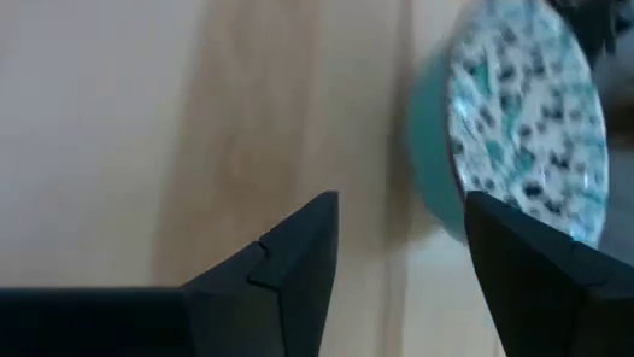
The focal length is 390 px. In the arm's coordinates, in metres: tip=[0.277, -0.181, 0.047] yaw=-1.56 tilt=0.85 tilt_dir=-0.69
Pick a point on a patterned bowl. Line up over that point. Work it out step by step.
Patterned bowl: pixel (506, 121)
Going straight down, the gripper lands at: (313, 222)
Gap right in the image: about 0.103 m
Gap up in the image: about 0.057 m
Image right, in the arm's axes = (cos(yaw), sin(yaw)) = (cos(-1.56), sin(-1.56)) = (0.011, -1.000)
Image up, in the arm's axes = (-sin(yaw), cos(yaw)) = (1.000, 0.011)
Move = gap right * image right + gap up * image up = 0.103 * (0.011, -1.000) + 0.057 * (1.000, 0.011) = (0.058, -0.102) m
Target = tip + move = (0.277, -0.181) + (0.058, -0.102) = (0.335, -0.283) m
Distance to move = sqrt(0.058^2 + (-0.102)^2) = 0.117 m
Lined up before moving (within 0.02 m)? 0.117 >= 0.02, so no
